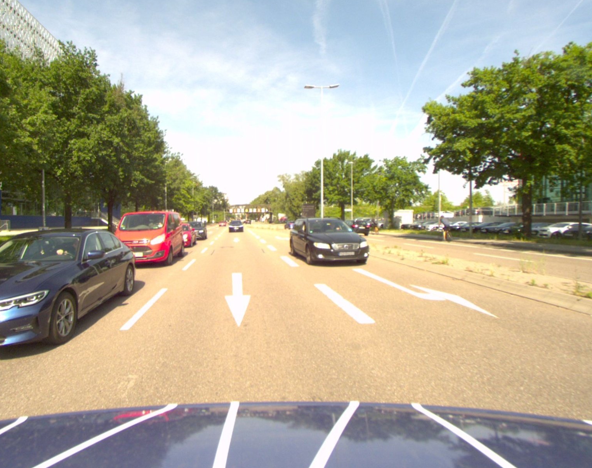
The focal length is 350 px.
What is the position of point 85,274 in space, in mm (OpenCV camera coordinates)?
(-3235, 619, 4946)

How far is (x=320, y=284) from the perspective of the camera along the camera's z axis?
881cm

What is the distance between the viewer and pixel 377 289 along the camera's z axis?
8.29 m

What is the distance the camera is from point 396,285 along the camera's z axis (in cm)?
876

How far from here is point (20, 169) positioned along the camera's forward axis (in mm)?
18171

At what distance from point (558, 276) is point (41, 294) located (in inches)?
477

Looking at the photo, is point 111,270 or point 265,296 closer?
point 111,270

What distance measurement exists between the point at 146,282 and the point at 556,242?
936 inches

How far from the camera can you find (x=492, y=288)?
783cm

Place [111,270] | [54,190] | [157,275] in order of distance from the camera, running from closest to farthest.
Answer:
[111,270], [157,275], [54,190]

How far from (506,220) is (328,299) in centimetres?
6152

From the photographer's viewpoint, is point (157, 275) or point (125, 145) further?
point (125, 145)

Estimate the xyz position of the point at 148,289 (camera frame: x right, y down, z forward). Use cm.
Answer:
(-364, 135, 815)

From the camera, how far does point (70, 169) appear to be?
2339 cm

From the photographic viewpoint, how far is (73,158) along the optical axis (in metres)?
24.0

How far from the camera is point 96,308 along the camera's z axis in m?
5.19

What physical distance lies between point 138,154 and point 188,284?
29.9 meters

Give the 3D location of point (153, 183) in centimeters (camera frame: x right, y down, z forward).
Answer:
(-1604, -559, 3707)

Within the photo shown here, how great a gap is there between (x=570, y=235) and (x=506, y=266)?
55.4 ft

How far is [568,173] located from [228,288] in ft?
71.4

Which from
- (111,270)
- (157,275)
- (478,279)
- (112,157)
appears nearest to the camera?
(111,270)

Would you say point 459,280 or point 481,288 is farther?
point 459,280

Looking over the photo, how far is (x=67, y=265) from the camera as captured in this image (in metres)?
5.39
